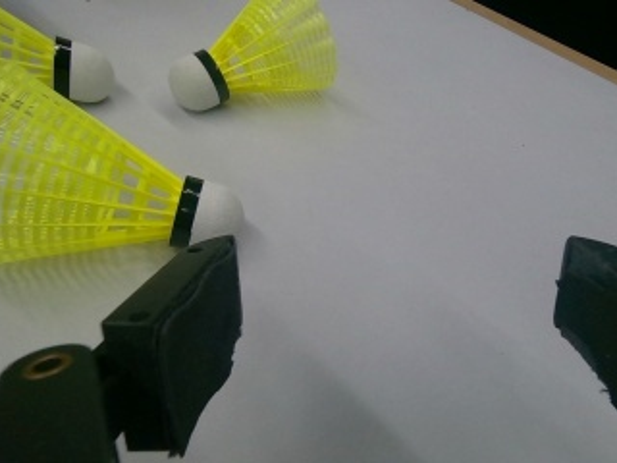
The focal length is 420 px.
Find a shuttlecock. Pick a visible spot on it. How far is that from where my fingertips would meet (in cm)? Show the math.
Where the fingertips would meet: at (394, 255), depth: about 11.2 cm
Shuttlecock: at (272, 54), depth: about 21.4 cm
Ahead = object depth - fingertip depth = 21.4 - 11.2 = 10.2 cm
Right of the fingertips: about -5.4 cm
Down from the fingertips: about -9.7 cm
Distance = sqrt(ahead^2 + right^2 + down^2) = sqrt(10.2^2 + (-5.4)^2 + (-9.7)^2) = 15.1 cm
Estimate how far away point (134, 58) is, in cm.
24.0
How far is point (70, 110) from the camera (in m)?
0.13
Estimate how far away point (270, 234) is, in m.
0.17
